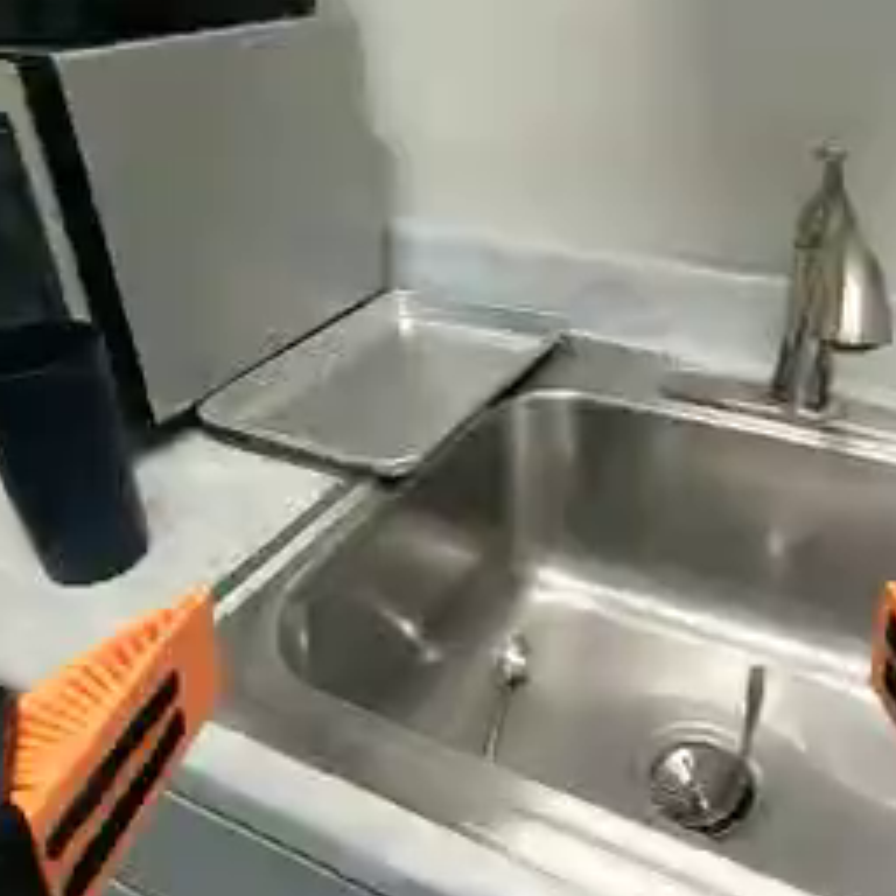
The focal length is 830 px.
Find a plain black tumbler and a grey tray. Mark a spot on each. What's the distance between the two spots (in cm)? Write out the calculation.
Plain black tumbler: pixel (36, 383), depth ~ 49.9 cm
Grey tray: pixel (386, 383), depth ~ 81.5 cm
Gap across the image ~ 15.4 cm
Depth gap = 81.5 - 49.9 = 31.6 cm
Straight-line distance = sqrt(gap across the image**2 + depth gap**2) = sqrt(15.4**2 + 31.6**2) = 35.2 cm
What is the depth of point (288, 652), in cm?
54.2
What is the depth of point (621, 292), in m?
0.883
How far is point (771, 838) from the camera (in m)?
0.639
